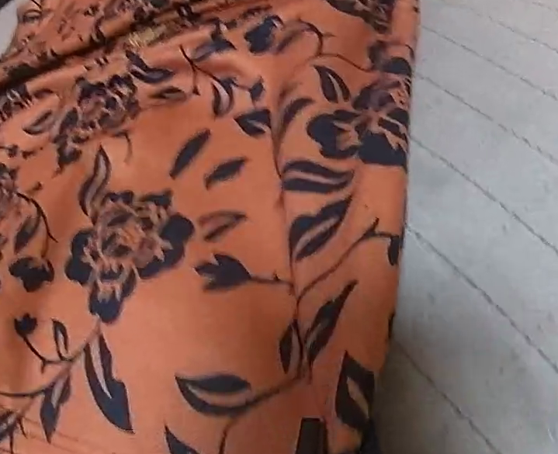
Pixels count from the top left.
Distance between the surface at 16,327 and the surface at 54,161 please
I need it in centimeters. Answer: 11.4 centimeters.
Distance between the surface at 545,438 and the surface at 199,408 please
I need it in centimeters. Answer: 11.6 centimeters.
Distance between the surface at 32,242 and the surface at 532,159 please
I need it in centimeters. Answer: 25.2 centimeters.
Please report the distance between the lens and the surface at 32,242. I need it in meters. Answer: 0.243 meters.
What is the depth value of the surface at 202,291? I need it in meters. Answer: 0.182 meters.
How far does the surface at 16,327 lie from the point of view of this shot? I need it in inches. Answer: 8.3 inches.
